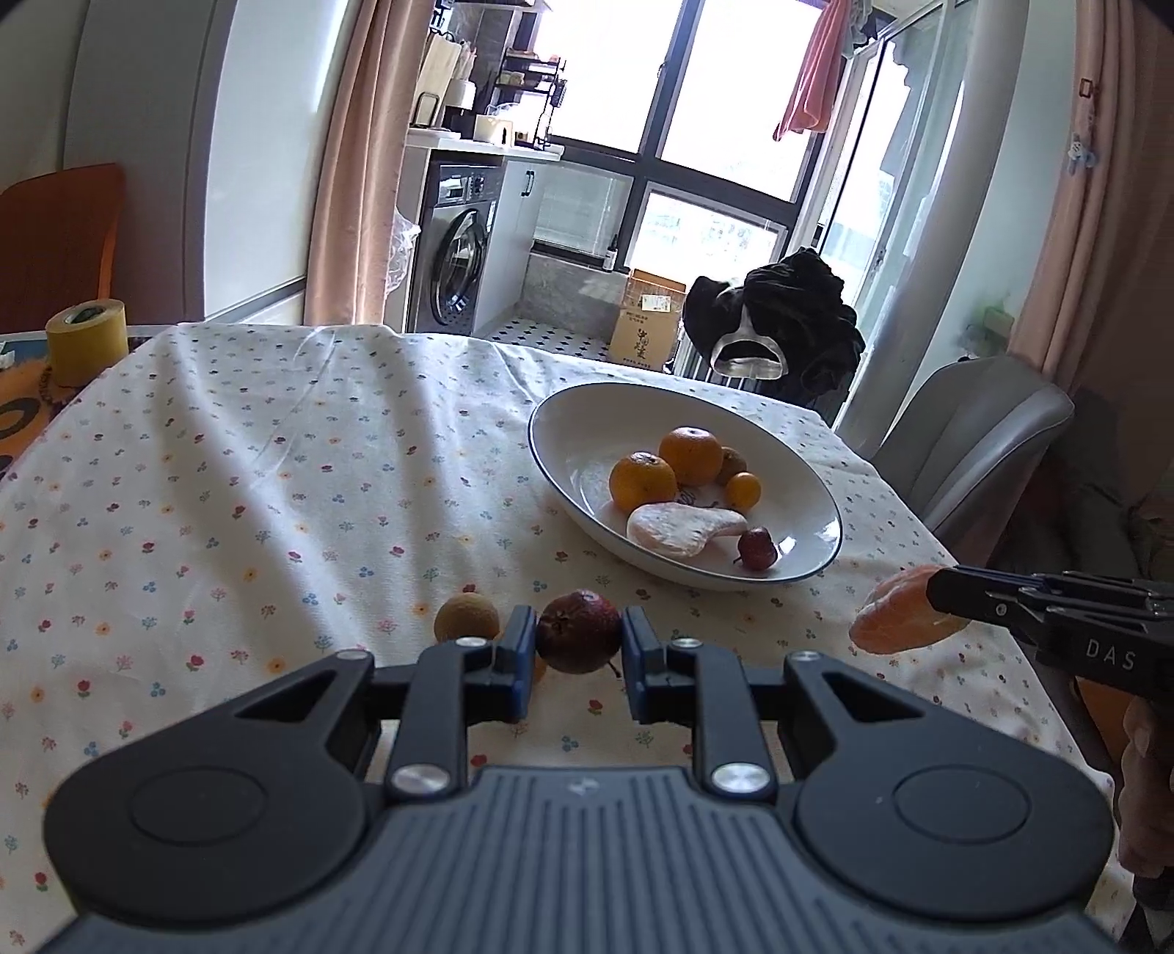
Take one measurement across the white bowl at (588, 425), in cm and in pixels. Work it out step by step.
Physical span ≈ 20.0 cm
Opposite edges: (530, 420), (834, 556)
Apparent span = sqrt((834 - 530)^2 + (556 - 420)^2) = 333 px
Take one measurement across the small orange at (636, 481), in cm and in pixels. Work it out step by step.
Physical span ≈ 3.9 cm
Opposite edges: (609, 489), (673, 471)
Apparent span = sqrt((673 - 609)^2 + (489 - 471)^2) = 66 px
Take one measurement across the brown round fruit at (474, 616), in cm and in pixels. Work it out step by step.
Physical span ≈ 2.7 cm
Opposite edges: (434, 618), (497, 615)
Apparent span = sqrt((497 - 434)^2 + (618 - 615)^2) = 63 px
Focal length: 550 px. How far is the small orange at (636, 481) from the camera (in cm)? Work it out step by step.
Distance from the camera = focal length * physical span / apparent span = 550 * 3.9 / 66 = 32.5 cm
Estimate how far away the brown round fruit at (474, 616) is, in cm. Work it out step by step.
Distance from the camera = focal length * physical span / apparent span = 550 * 2.7 / 63 = 23.6 cm
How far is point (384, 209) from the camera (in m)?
1.101
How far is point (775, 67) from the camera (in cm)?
194.7
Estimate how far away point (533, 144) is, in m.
2.256
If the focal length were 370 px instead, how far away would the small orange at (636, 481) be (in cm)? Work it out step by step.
Distance from the camera = focal length * physical span / apparent span = 370 * 3.9 / 66 = 21.9 cm
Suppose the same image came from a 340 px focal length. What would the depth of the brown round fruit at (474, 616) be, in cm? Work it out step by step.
Distance from the camera = focal length * physical span / apparent span = 340 * 2.7 / 63 = 14.6 cm
